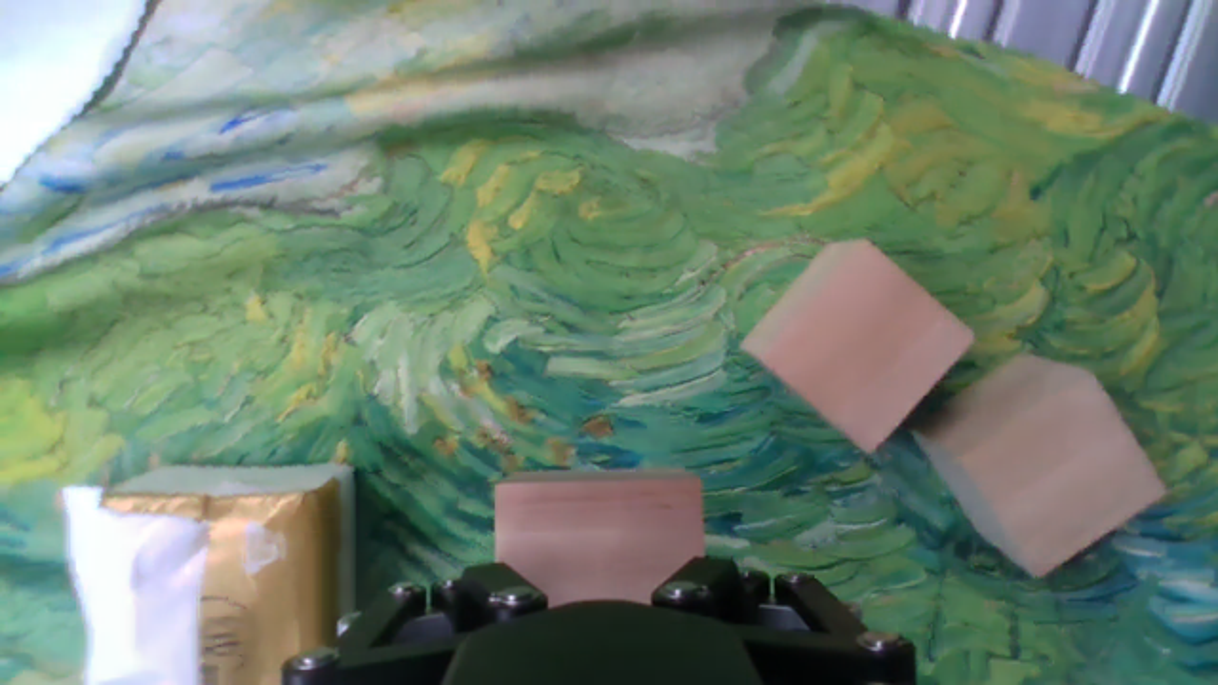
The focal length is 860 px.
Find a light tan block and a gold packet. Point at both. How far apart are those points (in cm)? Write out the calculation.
Light tan block: at (1030, 444), depth ≈ 33.4 cm
Gold packet: at (276, 598), depth ≈ 34.2 cm
Difference across the image ≈ 30.1 cm
Depth difference = 34.2 - 33.4 = 0.8 cm
Distance = √(difference across the image² + depth difference²) = √(30.1² + 0.8²) = 30.1 cm
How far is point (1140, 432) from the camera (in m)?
0.390
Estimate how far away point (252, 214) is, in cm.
38.5
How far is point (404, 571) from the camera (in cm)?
39.8
